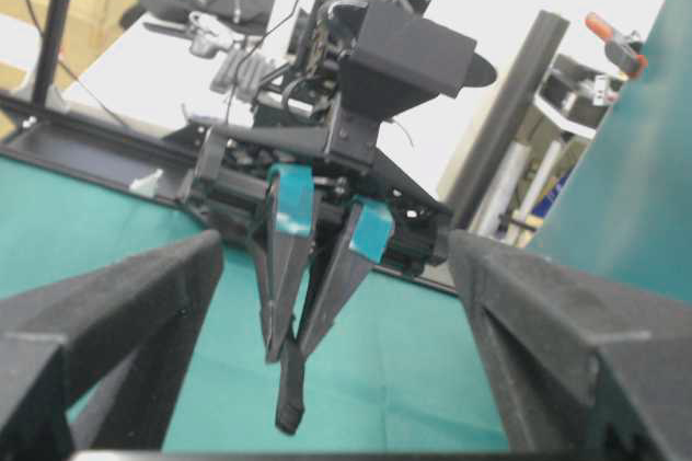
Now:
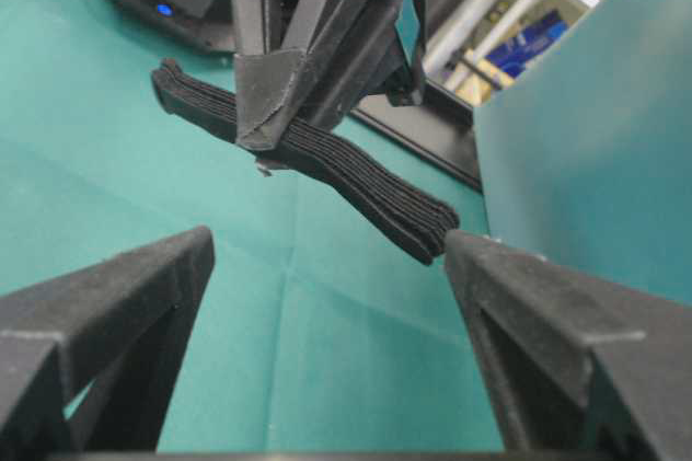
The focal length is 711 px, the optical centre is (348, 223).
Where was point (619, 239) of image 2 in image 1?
hidden
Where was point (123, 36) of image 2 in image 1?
[227, 260]
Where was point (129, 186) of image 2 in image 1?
[255, 362]
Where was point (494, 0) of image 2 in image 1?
[526, 162]
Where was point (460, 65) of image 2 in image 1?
[510, 225]
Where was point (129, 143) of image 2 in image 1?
[248, 333]
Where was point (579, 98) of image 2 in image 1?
[591, 222]
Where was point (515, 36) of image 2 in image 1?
[554, 188]
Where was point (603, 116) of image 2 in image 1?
[611, 232]
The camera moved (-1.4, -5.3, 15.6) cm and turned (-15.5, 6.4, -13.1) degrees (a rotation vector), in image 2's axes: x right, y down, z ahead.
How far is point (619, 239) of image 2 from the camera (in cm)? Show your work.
In image 1: hidden, so can't triangulate
Depth ≈ 57.7 cm
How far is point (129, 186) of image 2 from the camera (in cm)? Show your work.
In image 1: (255, 362)
Lens distortion: small
Corrected for the turn = (255, 362) rotated by (15.5, -6.4, 13.1) degrees = (167, 136)
Shift in y = 136 − 186 = -50 px
Pixels from centre = 136 − 223 = -87 px
Depth = (focal length × move down − pixels from centre × move ahead) / shift = (711 × (-5.3) − (-87) × 15.6) / (-50) = (-3768.3 − (-1357.2)) / (-50) = -2411.1 / (-50) = 48.2 cm
